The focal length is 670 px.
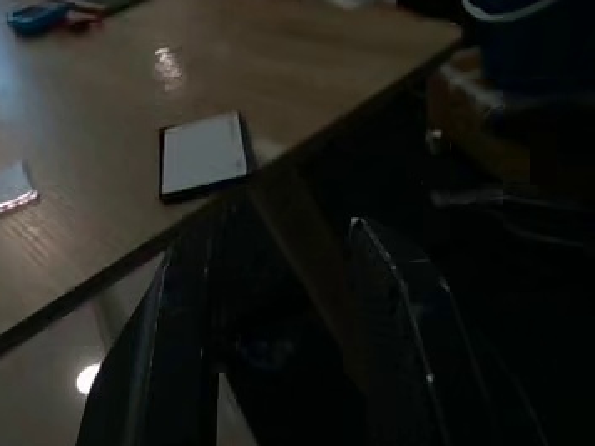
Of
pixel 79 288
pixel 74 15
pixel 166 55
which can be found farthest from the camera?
pixel 74 15

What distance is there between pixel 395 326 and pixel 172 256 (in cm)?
3.1

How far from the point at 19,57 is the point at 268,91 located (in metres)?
0.340

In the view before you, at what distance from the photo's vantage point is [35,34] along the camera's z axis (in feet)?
2.418

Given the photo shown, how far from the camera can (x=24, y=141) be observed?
1.652ft

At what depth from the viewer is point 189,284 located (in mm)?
87

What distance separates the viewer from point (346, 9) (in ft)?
2.024

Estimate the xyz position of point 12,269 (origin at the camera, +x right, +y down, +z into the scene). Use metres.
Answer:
(-0.161, 0.027, 0.371)

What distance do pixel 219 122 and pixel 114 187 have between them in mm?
89

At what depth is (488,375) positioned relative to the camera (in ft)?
0.252

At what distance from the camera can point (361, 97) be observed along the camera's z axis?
46.6 centimetres

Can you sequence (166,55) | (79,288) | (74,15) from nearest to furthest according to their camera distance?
1. (79,288)
2. (166,55)
3. (74,15)

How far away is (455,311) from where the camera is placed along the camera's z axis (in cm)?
8.4

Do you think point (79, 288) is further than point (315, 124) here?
No

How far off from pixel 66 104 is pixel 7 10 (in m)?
0.390

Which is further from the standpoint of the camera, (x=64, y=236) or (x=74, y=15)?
(x=74, y=15)

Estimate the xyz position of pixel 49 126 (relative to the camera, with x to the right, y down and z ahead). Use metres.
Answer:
(-0.198, -0.077, 0.516)

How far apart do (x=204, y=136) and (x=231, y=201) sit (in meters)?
0.072

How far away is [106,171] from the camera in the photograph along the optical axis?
44.3 centimetres

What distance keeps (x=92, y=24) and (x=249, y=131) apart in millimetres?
378

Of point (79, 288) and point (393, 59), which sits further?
point (393, 59)

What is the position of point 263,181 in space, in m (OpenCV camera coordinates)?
(-0.021, -0.026, 0.416)

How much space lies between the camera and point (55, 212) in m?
0.412
